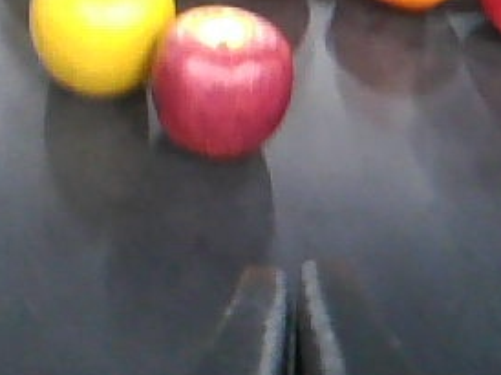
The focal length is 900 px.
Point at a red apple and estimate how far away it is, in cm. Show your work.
Location: (220, 79)
Edge pixels: (193, 150), (249, 11)
Apparent size = √((249 − 193)² + (150 − 11)²) = 150 px
Physical size ≈ 8.4 cm
Distance = focal length × physical size / apparent size = 900 × 8.4 / 150 = 50.4 cm
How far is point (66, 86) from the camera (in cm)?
54.1
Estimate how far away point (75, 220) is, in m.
0.45
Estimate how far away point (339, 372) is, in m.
0.09
